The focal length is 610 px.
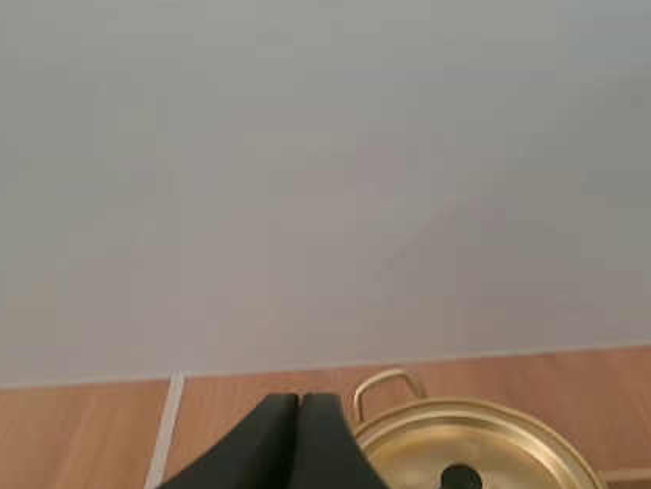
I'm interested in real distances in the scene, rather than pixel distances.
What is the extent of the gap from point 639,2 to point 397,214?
0.698ft

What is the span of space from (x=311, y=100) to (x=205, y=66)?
7.1cm

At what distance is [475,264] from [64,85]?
12.71 inches

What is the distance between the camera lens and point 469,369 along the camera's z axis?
53.0 cm

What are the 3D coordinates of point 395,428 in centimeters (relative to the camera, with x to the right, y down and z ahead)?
(4.6, 12.1, 39.1)

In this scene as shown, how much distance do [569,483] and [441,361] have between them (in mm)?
203

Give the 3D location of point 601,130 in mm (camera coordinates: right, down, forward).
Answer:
(197, -82, 423)

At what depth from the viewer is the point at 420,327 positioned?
52.2 cm

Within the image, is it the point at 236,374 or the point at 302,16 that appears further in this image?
the point at 236,374

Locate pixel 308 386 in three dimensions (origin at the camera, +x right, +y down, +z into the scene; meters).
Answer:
(-0.014, 0.124, 0.526)

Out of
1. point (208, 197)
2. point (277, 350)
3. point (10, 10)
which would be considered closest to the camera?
point (10, 10)

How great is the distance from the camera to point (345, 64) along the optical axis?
399 millimetres

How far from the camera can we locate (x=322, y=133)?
1.393ft

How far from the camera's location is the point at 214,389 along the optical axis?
535 mm

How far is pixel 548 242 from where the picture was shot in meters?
0.48

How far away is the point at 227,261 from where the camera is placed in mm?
484

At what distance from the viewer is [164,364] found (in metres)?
0.54

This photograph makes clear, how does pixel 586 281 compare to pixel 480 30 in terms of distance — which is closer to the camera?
pixel 480 30

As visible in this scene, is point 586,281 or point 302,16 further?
point 586,281

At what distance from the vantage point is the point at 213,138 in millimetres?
427

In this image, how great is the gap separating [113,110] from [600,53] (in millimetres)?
325

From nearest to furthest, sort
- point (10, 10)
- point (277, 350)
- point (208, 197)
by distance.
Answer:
point (10, 10) → point (208, 197) → point (277, 350)

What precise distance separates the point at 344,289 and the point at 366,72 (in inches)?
7.06
